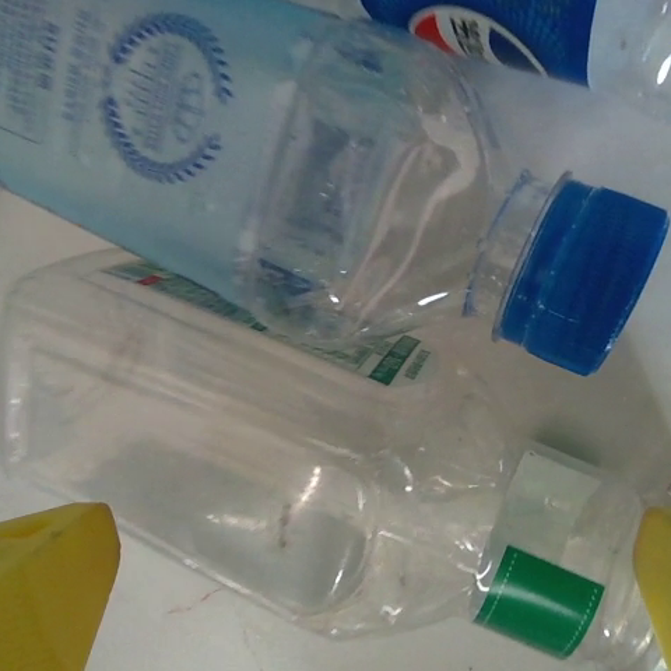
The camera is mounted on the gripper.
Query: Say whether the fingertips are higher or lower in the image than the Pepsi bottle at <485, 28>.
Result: lower
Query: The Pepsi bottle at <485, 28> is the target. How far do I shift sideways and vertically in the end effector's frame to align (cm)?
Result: right 1.6 cm, then up 7.7 cm
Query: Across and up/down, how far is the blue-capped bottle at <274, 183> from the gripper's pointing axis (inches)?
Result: left 0.7 in, then up 2.1 in
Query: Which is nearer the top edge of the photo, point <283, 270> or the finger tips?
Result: point <283, 270>
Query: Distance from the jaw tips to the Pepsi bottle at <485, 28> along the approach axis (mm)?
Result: 27 mm
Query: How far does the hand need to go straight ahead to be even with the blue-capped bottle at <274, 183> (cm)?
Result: 2.4 cm
